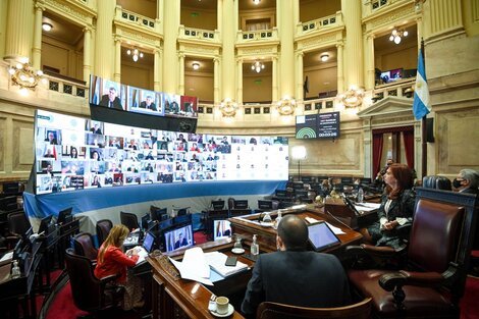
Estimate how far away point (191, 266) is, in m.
1.76
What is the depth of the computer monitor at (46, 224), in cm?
337.4
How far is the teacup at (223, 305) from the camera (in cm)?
120.6
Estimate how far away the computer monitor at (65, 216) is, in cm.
420.3
